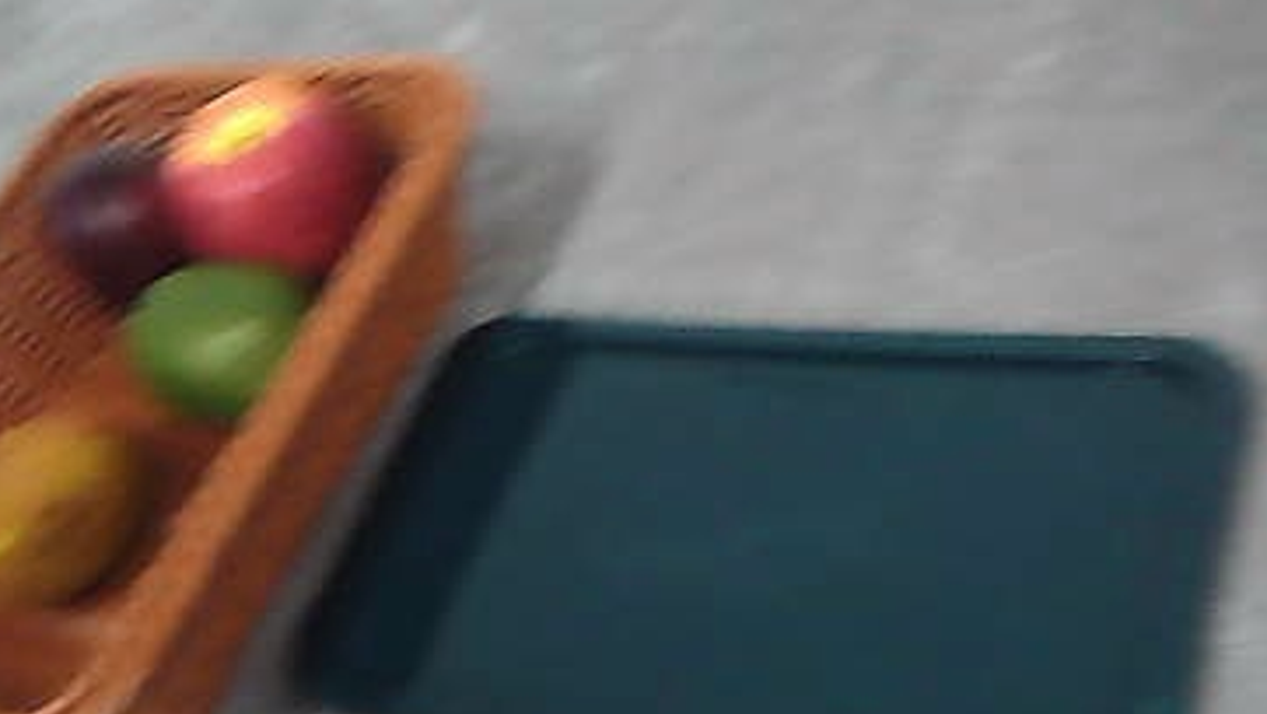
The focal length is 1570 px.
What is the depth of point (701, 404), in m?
0.502
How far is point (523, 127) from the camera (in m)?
0.624
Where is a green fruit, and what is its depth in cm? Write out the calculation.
Position in the image: (211, 330)
Edge pixels: (168, 403), (246, 267)
Span in the image = √((246 - 168)² + (403 - 267)²) = 157 px
Physical span ≈ 5.3 cm
Depth = focal length × physical span / span in the image = 1570 × 5.3 / 157 = 53.0 cm
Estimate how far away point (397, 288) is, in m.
0.529
